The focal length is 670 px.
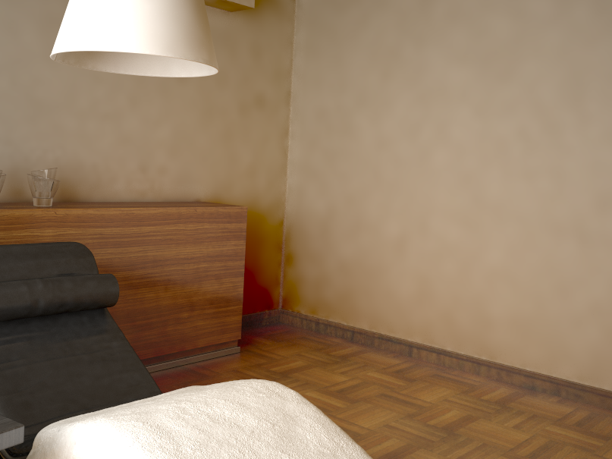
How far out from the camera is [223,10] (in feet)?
14.2

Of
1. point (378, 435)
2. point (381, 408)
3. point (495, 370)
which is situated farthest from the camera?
point (495, 370)

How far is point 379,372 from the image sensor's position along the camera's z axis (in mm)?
3913

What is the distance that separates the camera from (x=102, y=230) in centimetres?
338

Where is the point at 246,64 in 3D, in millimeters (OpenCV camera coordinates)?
(-413, -1132, 4542)

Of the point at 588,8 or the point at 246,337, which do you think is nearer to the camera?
the point at 588,8

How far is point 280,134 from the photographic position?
4.86 m

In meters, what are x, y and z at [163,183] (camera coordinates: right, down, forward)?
(-0.88, -0.28, 4.15)

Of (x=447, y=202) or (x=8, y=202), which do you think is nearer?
(x=8, y=202)

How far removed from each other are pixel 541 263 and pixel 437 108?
3.65 feet

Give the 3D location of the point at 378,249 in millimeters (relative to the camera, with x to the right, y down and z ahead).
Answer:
(478, 127, 4417)

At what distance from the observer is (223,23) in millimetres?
4357

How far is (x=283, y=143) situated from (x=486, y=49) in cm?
167

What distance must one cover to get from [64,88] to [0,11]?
50 cm

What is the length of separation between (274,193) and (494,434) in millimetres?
2402

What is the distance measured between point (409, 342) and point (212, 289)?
4.24 ft

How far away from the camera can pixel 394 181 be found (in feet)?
14.1

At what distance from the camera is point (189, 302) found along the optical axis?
3845 millimetres

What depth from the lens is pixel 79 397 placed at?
7.38 ft

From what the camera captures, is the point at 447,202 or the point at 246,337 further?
the point at 246,337

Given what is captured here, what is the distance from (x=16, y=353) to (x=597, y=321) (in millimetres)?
2757

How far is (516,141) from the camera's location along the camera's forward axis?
12.3ft

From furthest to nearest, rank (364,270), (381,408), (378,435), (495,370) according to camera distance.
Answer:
1. (364,270)
2. (495,370)
3. (381,408)
4. (378,435)
